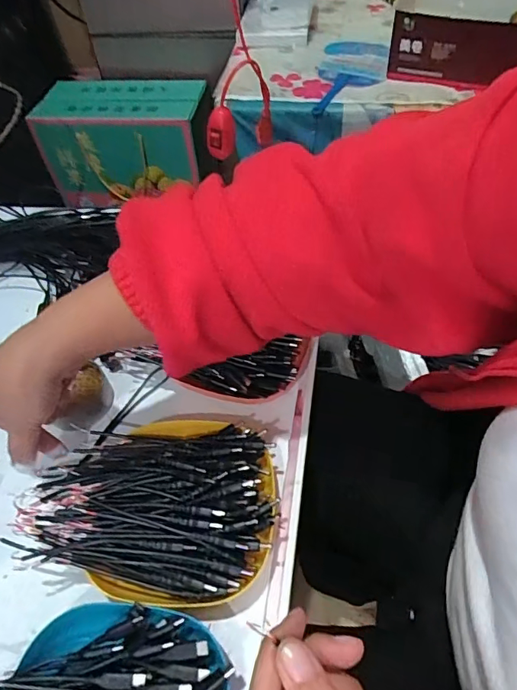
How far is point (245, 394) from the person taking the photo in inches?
16.33

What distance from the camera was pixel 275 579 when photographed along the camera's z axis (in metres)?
0.351

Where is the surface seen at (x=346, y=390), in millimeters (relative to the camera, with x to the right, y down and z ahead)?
(101, 52, 550)

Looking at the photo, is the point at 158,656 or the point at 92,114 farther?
the point at 92,114

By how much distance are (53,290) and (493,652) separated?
50.4 cm

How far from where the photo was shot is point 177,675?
293mm

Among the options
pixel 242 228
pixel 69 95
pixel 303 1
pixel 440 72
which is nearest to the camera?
pixel 242 228

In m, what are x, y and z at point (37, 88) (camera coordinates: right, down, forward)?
(-0.440, -0.512, 0.954)

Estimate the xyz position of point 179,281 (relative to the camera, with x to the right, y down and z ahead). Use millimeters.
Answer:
(-46, -37, 279)

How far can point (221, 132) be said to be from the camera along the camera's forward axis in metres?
0.507

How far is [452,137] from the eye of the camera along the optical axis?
0.238 m

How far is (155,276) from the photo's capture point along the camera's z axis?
10.92 inches

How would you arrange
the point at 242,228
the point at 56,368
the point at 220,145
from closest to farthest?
the point at 242,228 → the point at 56,368 → the point at 220,145

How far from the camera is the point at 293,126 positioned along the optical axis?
2.381 ft

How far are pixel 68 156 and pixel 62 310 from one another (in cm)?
75.9

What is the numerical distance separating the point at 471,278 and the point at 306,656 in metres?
0.211

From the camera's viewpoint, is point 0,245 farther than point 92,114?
No

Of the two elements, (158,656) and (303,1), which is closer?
(158,656)

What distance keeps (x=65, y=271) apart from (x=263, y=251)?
0.329 m

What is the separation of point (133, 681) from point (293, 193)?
1.032ft

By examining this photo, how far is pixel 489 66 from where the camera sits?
70.2 cm

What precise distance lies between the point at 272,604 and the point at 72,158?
35.33 inches

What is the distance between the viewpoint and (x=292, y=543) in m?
0.368
